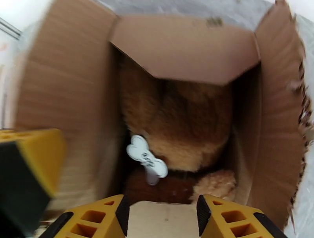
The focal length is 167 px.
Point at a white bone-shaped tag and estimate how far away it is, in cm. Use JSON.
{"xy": [147, 158], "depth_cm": 16.9}
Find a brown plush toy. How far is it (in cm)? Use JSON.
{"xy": [184, 125], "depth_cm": 15.4}
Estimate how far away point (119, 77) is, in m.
0.15
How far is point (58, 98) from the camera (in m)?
0.09
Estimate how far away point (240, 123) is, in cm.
15.3
